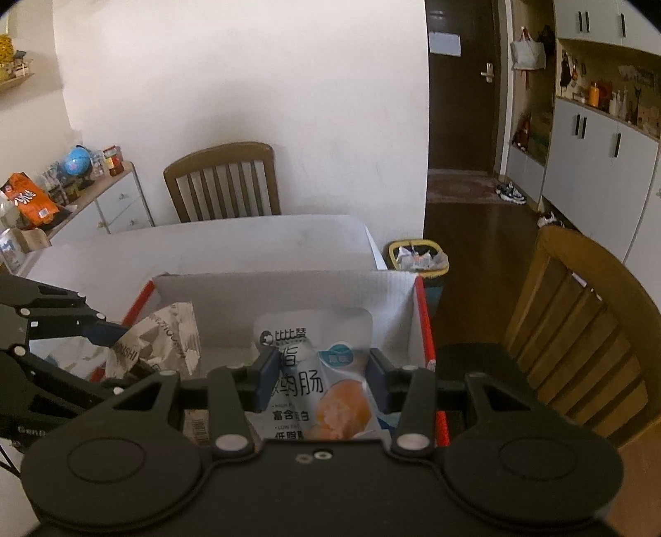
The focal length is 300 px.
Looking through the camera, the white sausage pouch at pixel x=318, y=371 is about 0.136m away.
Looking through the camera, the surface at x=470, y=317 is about 1.342m away.
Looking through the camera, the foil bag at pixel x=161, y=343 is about 0.170m away.
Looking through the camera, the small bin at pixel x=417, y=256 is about 1.257m away.
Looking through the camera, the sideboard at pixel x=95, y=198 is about 0.929m away.
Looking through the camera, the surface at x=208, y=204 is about 1.202m away.
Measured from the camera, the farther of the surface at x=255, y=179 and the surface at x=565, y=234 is the surface at x=255, y=179.
